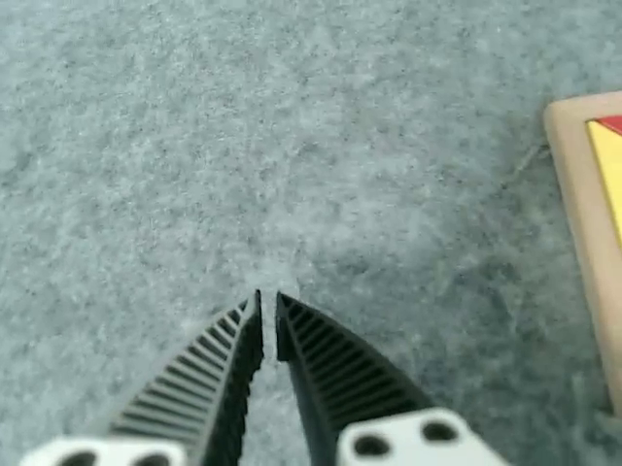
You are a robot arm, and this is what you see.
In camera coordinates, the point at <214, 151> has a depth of 19 cm.
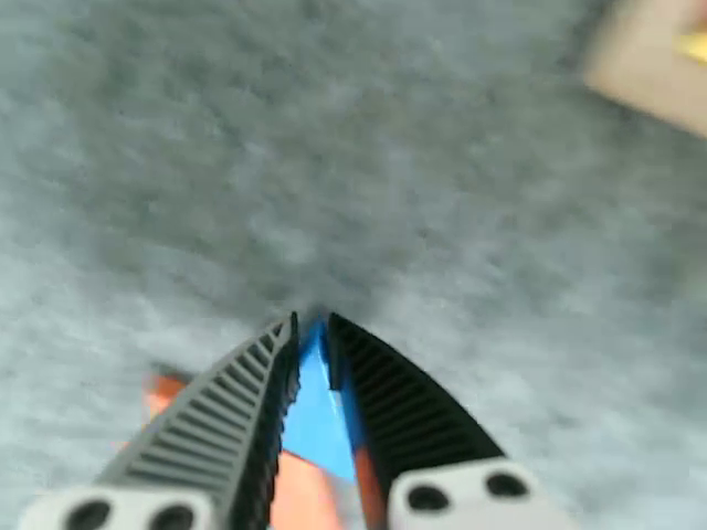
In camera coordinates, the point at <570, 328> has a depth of 14 cm.
